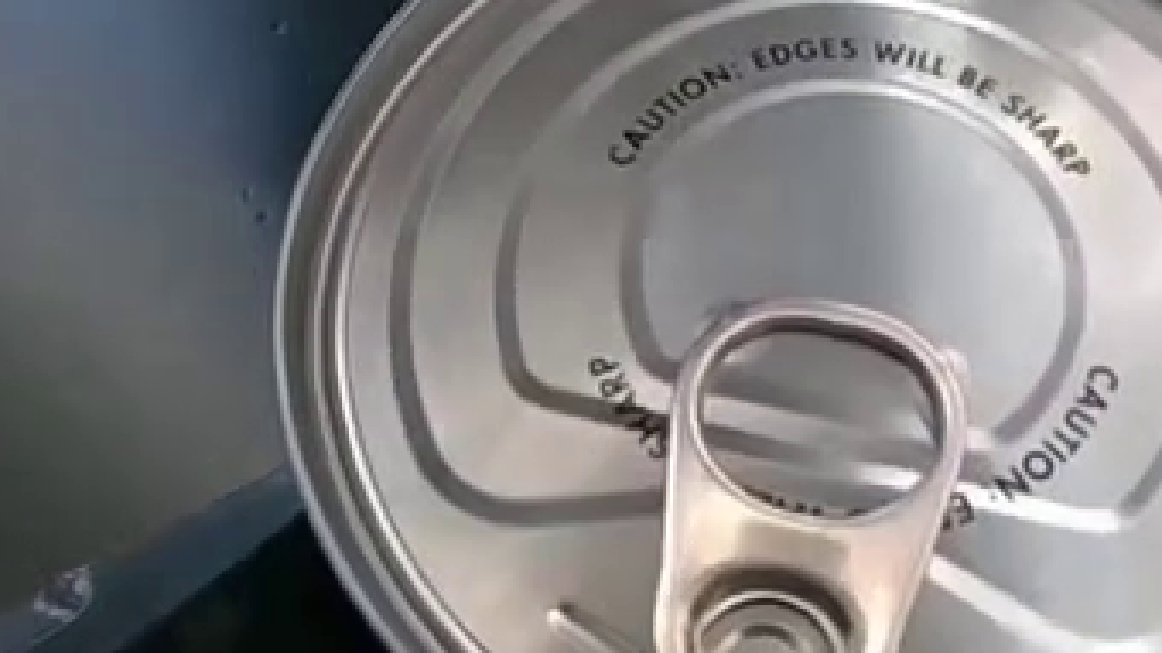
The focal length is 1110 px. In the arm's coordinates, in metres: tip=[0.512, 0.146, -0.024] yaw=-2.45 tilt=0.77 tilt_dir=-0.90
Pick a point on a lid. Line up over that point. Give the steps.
Lid: pixel (856, 343)
Spot straight below the gripper: (849, 499)
Offset right in the picture ≈ -0.002 m
Offset up in the picture ≈ 0.005 m
Picture right, in the arm's axes = (cos(yaw), sin(yaw)) = (cos(-2.45), sin(-2.45)) = (-0.770, -0.638)
Picture up, in the arm's axes = (-sin(yaw), cos(yaw)) = (0.638, -0.770)
Move = offset right × picture right + offset up × picture up = -0.002 × (-0.770, -0.638) + 0.005 × (0.638, -0.770) = (0.005, -0.003) m
Target = tip + move = (0.512, 0.146) + (0.005, -0.003) = (0.517, 0.143) m
Length of the move = √(0.005² + (-0.003)²) = 0.006 m
Lined up to begin with (within 0.02 m)? 0.006 < 0.02, so yes
